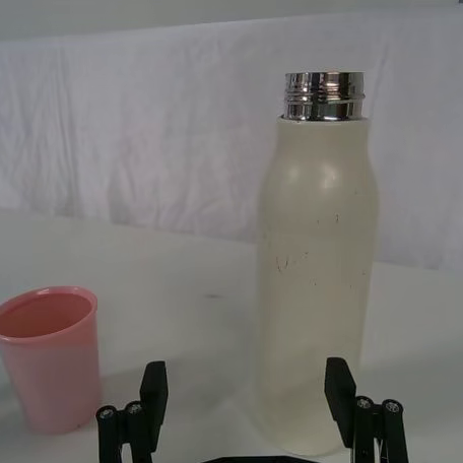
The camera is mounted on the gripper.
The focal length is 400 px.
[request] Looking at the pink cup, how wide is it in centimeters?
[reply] 5.9
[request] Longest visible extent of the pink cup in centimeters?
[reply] 9.9
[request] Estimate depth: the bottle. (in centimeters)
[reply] 21.0
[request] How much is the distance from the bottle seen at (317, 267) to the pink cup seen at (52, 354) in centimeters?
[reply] 16.7
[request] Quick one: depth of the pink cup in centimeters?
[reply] 24.3
